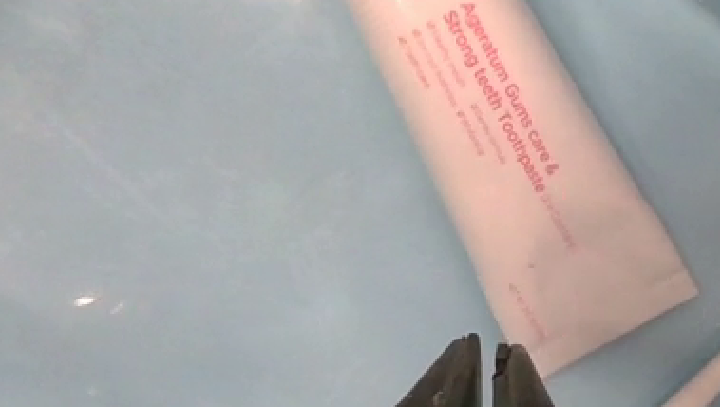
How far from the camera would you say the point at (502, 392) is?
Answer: 11.2 centimetres
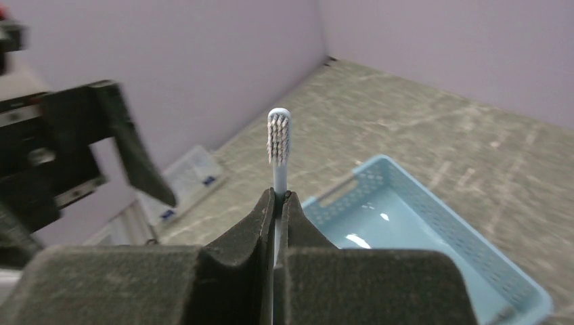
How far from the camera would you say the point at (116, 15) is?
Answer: 57.5 centimetres
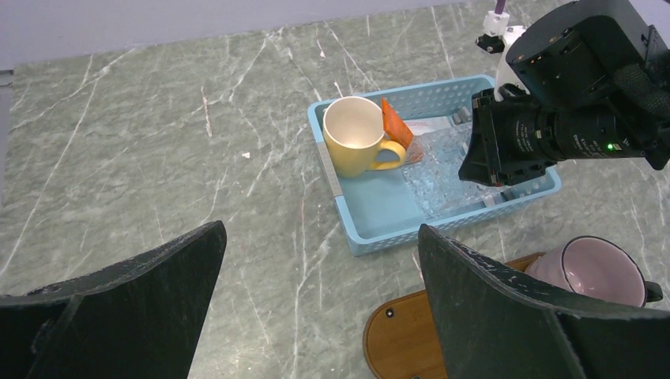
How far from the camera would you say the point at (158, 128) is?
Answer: 52.0 centimetres
